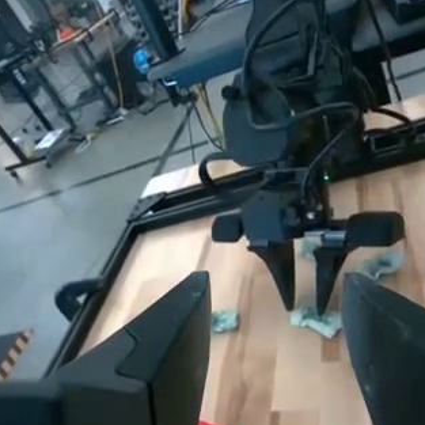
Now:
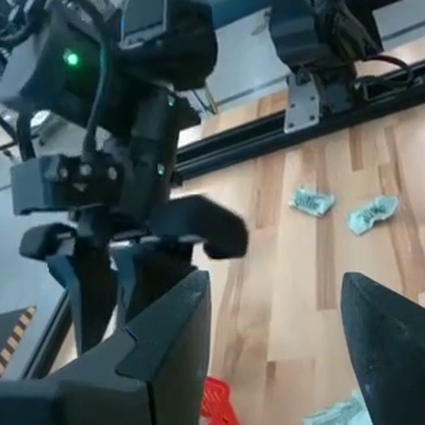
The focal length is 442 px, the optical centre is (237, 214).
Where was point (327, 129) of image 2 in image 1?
[334, 179]
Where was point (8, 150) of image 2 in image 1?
[15, 170]
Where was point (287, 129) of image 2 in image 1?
hidden
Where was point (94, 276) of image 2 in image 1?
moved
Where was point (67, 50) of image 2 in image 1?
moved
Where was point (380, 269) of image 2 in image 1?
hidden
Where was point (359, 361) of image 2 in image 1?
on the gripper
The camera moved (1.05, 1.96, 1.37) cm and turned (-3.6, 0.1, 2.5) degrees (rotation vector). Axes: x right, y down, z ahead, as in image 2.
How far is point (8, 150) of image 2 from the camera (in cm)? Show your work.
Same point in image 1: (15, 170)
Lens distortion: small
Without the rotation = (15, 170) rotated by (3.6, -0.1, -2.5) degrees = (10, 152)
Disparity in x = 10 − 8 = 2 px, too small to triangulate
Depth ≈ 412.2 cm
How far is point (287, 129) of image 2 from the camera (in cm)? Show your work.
Same point in image 1: hidden, so can't triangulate
Depth ≈ 59.3 cm
